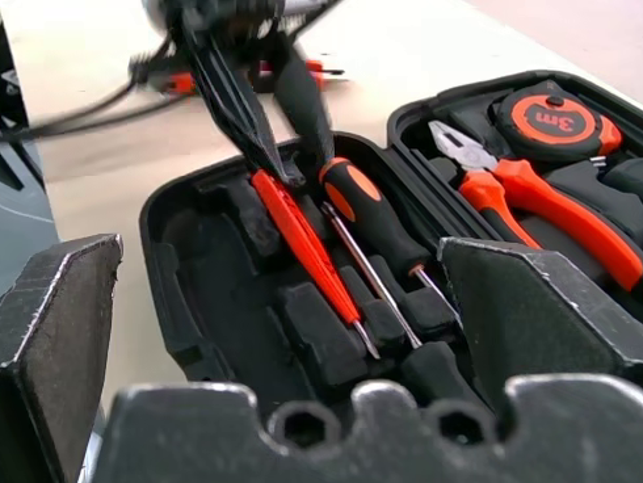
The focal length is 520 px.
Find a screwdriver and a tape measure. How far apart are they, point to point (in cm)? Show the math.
Screwdriver: at (353, 193), depth ≈ 27.0 cm
Tape measure: at (546, 124), depth ≈ 29.2 cm
Offset in the image plane ≈ 12.0 cm
Depth offset = 29.2 - 27.0 = 2.2 cm
Distance = sqrt(offset in the image plane^2 + depth offset^2) = sqrt(12.0^2 + 2.2^2) = 12.2 cm
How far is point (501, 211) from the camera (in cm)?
25.2
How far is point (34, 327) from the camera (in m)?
0.062
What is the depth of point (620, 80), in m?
0.366
